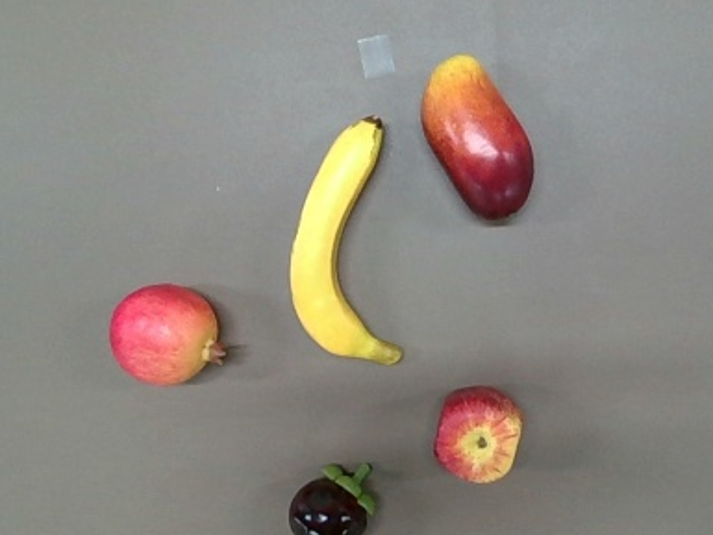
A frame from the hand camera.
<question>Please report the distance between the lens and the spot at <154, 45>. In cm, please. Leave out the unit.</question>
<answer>57.5</answer>
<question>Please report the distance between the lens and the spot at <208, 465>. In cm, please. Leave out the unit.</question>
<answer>60.8</answer>
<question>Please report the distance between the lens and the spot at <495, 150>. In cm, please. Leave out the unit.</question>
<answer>49.7</answer>
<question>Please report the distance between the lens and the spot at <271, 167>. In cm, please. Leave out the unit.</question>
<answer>57.5</answer>
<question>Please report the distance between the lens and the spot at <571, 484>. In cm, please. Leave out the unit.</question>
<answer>56.7</answer>
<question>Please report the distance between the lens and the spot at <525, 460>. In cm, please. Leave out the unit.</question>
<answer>57.1</answer>
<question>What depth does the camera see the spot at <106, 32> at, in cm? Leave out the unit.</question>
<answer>57.9</answer>
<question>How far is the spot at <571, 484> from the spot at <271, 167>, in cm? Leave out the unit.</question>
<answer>35.1</answer>
